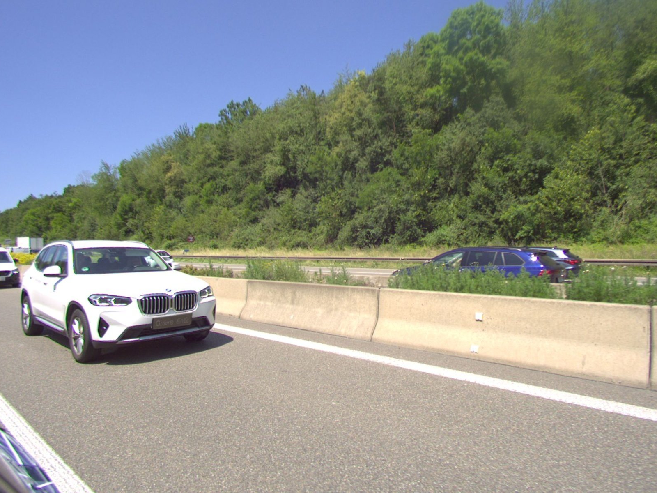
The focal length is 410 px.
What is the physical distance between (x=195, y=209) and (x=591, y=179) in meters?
66.2

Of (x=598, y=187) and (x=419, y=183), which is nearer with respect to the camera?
(x=598, y=187)

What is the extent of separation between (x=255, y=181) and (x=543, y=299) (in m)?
67.2

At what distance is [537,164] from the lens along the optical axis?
30.4m

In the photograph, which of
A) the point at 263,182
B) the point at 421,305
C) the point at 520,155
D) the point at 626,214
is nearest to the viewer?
the point at 421,305

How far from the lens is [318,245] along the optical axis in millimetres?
46089

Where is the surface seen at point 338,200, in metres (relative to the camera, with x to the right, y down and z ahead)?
(1.11, -5.19, 47.61)

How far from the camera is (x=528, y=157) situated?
101 ft

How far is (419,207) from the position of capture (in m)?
36.7

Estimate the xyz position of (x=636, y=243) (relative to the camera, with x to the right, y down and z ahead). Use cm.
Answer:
(1947, -15, 2550)

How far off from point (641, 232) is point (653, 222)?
1127 millimetres

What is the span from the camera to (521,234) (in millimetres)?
29887

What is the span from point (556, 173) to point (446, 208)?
35.3ft

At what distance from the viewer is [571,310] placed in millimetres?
4743

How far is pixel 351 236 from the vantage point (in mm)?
41861

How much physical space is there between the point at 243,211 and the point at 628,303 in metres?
55.5

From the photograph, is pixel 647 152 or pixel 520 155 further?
pixel 520 155

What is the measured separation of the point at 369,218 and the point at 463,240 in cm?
962

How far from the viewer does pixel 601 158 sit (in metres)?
29.1

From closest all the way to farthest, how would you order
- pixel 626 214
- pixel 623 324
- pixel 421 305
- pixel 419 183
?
pixel 623 324
pixel 421 305
pixel 626 214
pixel 419 183

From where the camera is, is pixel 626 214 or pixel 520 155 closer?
pixel 626 214

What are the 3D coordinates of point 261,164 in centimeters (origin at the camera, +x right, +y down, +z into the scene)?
(-1012, -1197, 6211)

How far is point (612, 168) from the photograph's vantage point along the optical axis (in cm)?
2914
